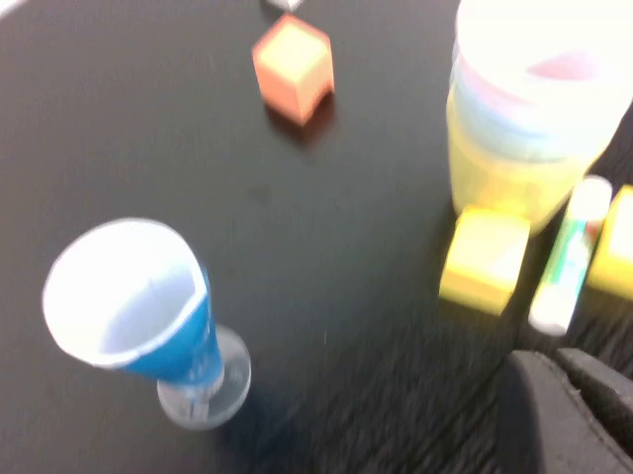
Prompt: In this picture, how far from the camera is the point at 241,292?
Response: 361 millimeters.

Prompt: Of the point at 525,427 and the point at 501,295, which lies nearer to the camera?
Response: The point at 525,427.

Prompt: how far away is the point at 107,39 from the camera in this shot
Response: 472 millimeters.

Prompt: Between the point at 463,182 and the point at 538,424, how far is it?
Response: 255 millimeters.

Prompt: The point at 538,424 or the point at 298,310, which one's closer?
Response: The point at 538,424.

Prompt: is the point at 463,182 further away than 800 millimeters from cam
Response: Nope.

